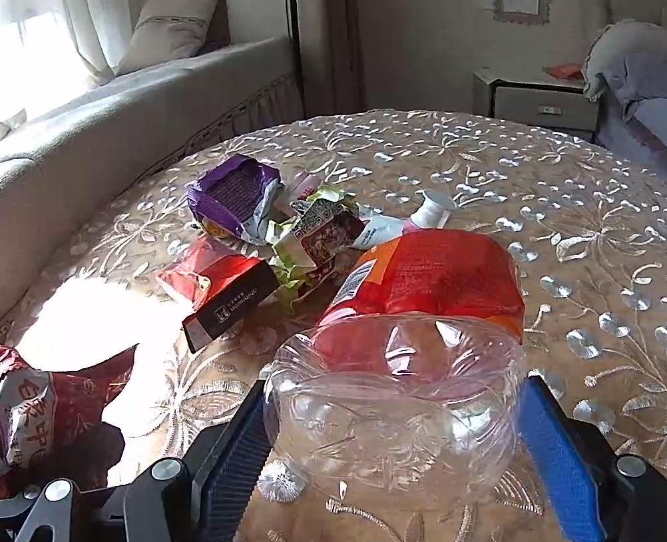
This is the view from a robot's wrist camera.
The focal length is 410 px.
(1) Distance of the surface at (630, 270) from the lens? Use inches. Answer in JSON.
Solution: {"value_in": 10.4}
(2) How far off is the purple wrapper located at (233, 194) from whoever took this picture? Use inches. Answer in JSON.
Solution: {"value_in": 13.3}
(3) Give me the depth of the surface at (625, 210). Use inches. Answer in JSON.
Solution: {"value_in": 13.3}
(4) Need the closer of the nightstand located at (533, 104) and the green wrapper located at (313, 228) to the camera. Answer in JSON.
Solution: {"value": "green wrapper"}
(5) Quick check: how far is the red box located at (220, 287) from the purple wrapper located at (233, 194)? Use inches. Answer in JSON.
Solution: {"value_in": 4.9}
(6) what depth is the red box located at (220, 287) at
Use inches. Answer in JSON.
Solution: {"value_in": 9.4}
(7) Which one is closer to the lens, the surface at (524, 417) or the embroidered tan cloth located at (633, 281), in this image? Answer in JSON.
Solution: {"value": "surface at (524, 417)"}
